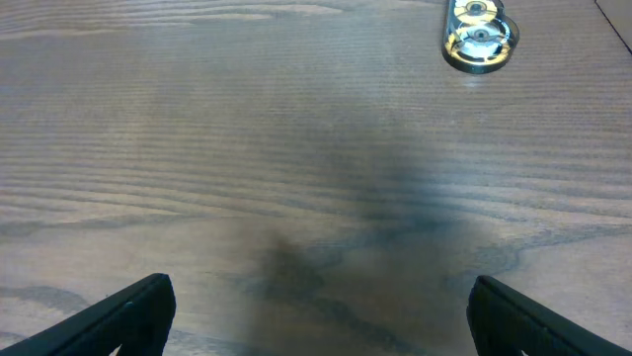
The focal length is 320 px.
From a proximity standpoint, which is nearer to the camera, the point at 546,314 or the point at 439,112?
the point at 546,314

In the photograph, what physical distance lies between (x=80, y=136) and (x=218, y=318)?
183 millimetres

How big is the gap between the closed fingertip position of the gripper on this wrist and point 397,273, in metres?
0.09

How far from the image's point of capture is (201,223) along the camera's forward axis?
0.643 feet

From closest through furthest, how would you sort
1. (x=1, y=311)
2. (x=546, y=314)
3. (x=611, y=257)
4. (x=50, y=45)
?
(x=546, y=314) → (x=611, y=257) → (x=1, y=311) → (x=50, y=45)

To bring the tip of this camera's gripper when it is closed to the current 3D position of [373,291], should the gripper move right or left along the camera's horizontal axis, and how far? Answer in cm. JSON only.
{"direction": "right", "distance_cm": 2.9}

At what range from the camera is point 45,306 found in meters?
0.19

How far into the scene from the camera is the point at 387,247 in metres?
0.17

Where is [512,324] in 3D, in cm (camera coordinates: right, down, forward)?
(4.5, 3.4, 7.4)

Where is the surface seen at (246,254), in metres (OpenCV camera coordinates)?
(-0.041, 0.043, 0.183)

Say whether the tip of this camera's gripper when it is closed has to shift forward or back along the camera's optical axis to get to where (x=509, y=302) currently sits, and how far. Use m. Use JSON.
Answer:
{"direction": "back", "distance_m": 0.019}

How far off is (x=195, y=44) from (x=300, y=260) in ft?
0.68

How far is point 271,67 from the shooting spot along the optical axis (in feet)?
0.81

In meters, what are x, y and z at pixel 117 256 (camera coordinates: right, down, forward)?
(-0.123, 0.048, 0.194)

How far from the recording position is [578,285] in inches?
6.00

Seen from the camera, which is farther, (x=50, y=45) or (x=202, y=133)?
(x=50, y=45)

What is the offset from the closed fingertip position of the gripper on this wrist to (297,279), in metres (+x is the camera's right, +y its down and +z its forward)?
(-0.010, 0.021, 0.078)

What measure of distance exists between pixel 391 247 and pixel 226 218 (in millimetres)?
99

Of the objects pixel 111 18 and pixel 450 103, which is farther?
pixel 111 18

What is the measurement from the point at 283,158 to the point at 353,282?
88 millimetres

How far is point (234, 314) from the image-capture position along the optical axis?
0.17 metres

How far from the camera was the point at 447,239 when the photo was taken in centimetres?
17.1

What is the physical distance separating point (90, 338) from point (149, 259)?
0.458ft

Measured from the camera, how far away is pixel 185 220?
19.9 cm

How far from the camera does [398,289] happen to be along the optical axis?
0.537ft

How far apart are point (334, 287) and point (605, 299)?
12.8 centimetres

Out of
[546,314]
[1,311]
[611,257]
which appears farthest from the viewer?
[1,311]
